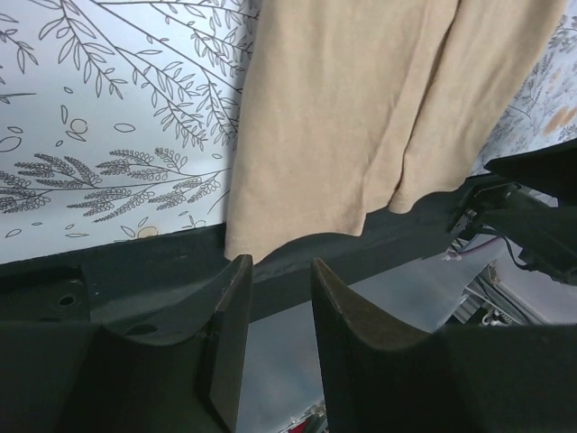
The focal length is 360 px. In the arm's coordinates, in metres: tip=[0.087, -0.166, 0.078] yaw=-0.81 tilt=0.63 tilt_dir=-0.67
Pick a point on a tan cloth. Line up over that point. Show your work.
Tan cloth: at (375, 99)
Where the gripper would land: (208, 183)
Gap right in the picture ≈ 0.113 m
Gap up in the picture ≈ 0.017 m
Picture right, in the arm's axes = (cos(yaw), sin(yaw)) = (cos(-0.81), sin(-0.81)) = (0.689, -0.724)
Picture up, in the arm's axes = (-sin(yaw), cos(yaw)) = (0.724, 0.689)
Move = gap right * picture right + gap up * picture up = 0.113 * (0.689, -0.724) + 0.017 * (0.724, 0.689) = (0.090, -0.070) m
New position = tip + move = (0.087, -0.166) + (0.090, -0.070) = (0.177, -0.236) m
Length of the move = sqrt(0.090^2 + (-0.070)^2) = 0.114 m
Lined up to begin with (within 0.02 m)? 0.114 >= 0.02, so no
